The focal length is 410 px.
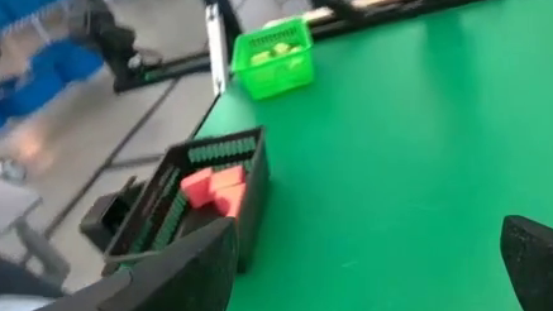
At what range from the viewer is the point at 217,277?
0.302 feet

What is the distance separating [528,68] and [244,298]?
368mm

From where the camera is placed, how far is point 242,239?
1.080 ft

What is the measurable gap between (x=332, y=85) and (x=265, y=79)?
0.304ft

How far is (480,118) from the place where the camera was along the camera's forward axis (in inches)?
14.67

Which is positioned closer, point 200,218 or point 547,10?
point 200,218

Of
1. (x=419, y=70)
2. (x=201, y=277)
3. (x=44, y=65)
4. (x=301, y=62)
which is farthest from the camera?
(x=44, y=65)

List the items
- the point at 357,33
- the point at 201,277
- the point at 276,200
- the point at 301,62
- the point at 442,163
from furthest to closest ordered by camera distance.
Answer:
the point at 357,33
the point at 301,62
the point at 276,200
the point at 442,163
the point at 201,277

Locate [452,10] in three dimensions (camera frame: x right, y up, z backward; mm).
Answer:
(263, 218, -585)

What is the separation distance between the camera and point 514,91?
0.386m

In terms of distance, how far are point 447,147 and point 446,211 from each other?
8.0 cm

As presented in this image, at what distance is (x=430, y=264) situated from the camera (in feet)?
0.889

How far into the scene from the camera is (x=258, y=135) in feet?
1.346

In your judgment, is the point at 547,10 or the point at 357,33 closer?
the point at 547,10

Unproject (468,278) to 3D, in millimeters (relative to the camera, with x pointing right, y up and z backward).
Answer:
(126, -81, -252)

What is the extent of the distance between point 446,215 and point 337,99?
235mm

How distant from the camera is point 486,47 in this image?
469 millimetres

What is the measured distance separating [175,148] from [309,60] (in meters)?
0.217

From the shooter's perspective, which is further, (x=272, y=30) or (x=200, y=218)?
(x=272, y=30)

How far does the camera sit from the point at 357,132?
1.404 ft

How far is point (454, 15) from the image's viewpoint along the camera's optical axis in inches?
22.31

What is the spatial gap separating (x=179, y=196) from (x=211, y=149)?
2.24 inches

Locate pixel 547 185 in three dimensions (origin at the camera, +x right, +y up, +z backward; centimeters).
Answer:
(20.5, -2.2, -28.5)
